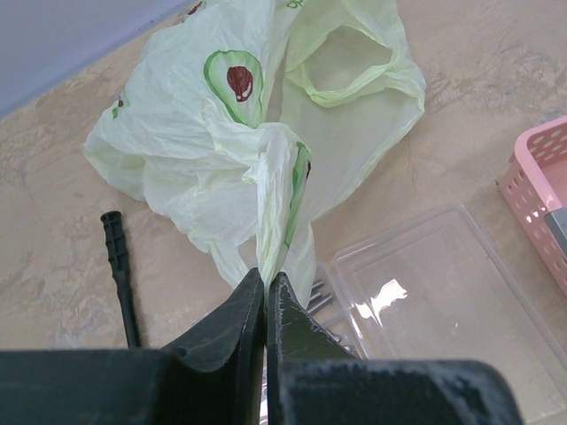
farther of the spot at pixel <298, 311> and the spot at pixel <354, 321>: spot at pixel <354, 321>
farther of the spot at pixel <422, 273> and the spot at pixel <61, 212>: spot at pixel <61, 212>
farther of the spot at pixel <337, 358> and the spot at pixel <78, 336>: spot at pixel <78, 336>
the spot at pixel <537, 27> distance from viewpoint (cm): 41
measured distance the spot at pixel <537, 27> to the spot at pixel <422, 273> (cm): 31
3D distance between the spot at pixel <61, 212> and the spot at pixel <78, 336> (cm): 15
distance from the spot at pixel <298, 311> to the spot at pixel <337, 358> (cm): 3
